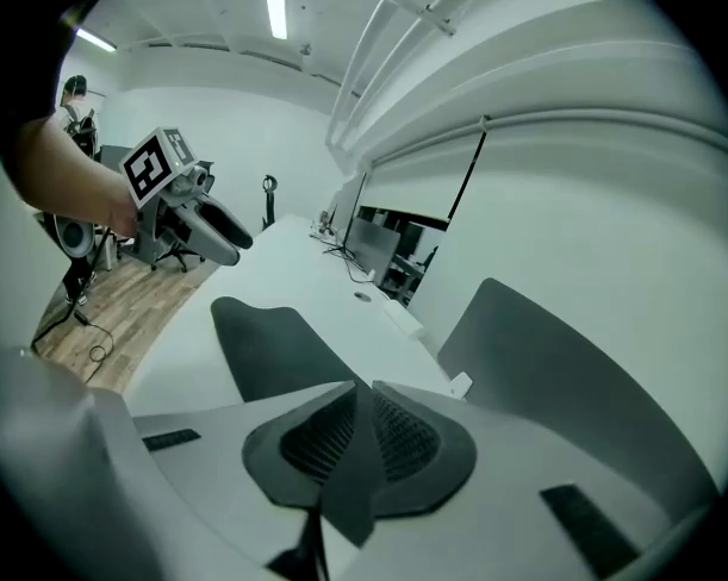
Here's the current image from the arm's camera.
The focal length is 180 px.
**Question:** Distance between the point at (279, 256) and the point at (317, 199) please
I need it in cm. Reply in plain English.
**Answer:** Estimated: 254.9 centimeters.

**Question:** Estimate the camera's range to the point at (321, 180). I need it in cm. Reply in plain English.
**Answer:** That's 271.8 centimeters.

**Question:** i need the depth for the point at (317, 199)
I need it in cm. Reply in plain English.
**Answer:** It's roughly 282.2 centimeters from the lens.

